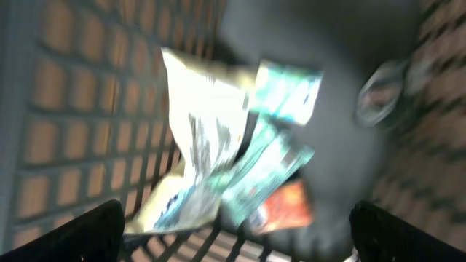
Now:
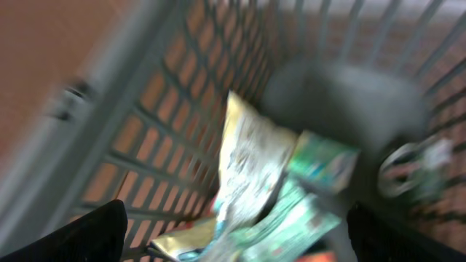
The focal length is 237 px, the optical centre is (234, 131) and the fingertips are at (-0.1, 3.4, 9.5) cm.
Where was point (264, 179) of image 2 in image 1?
[226, 132]
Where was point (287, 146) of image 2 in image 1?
[246, 89]
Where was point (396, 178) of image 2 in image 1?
[375, 103]
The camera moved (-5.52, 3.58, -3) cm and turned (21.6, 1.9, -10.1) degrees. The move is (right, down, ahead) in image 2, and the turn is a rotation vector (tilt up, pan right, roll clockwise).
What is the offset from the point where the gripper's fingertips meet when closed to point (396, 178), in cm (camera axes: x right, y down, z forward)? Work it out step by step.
Same point in image 1: (375, 103)
Lens distortion: small
Without the rotation = (375, 103) rotated by (-21.6, -1.9, 10.1) degrees = (366, 219)
Shift in y = 219 − 178 = 41 px
Pixels from centre = 219 − 131 = 88 px
Depth = (focal length × move down − pixels from centre × move ahead) ÷ shift = (237 × 3.58 − 88 × (-3)) ÷ 41 = (848.46 − (-264)) ÷ 41 = 1112.46 ÷ 41 = 27.1 cm
Right of the camera ≈ 18.7 cm
Down from the camera ≈ 5.5 cm
Offset = (right, down, depth) − fingertips = (18.7, 5.5, 27.1) − (-0.1, 3.4, 9.5) = (18.8, 2.1, 17.6) cm
Between the fingers? no
